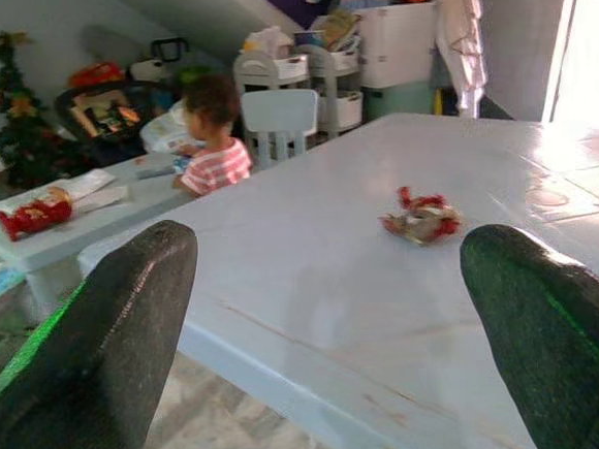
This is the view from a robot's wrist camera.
Question: How far apart, point to point, are the surface at (x=146, y=230) and the surface at (x=286, y=447)? I need it in meters. Digits only.
Answer: 1.083

Question: Report the depth value at the surface at (x=433, y=361). I need it in meters. Digits only.
Answer: 0.279

Question: Check whether the distance from the camera to the surface at (x=146, y=230) exceeds 0.2m. Answer yes or no.
Answer: No.

